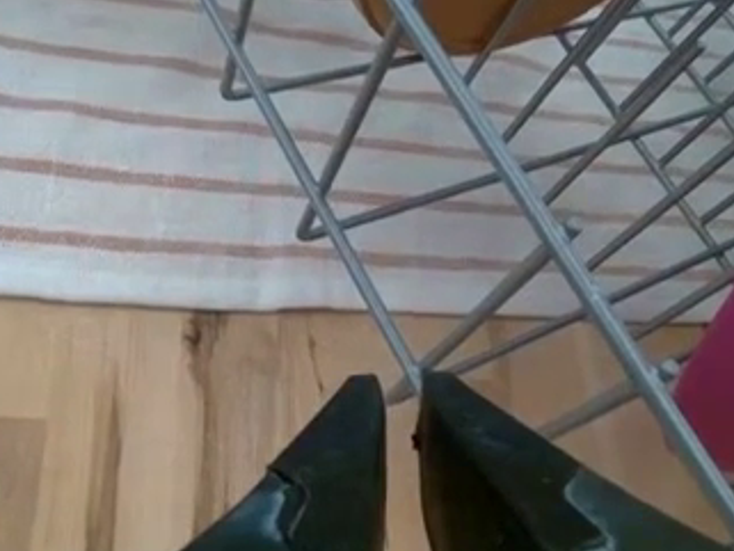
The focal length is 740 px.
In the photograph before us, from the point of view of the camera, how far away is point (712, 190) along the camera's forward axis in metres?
0.421

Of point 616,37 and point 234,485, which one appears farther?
point 616,37

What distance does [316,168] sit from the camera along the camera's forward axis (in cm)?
34.1

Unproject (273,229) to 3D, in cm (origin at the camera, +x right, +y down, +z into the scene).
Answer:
(-4.1, -2.0, 31.9)

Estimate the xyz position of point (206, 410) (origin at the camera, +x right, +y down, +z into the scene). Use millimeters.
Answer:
(-60, 50, 274)

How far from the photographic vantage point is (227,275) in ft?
0.991

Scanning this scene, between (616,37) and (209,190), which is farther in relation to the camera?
(616,37)

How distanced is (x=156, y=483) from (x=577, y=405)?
17.9cm

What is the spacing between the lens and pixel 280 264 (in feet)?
1.024

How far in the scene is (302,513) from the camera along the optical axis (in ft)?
0.212

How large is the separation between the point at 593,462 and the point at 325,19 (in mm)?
253

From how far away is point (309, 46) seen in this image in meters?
0.375

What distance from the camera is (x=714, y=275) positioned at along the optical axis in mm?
391

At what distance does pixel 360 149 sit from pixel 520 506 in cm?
29.9

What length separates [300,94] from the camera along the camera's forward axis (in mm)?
358

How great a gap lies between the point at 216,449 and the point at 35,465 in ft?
0.203

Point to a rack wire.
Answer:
[517, 154]

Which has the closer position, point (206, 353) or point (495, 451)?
point (495, 451)
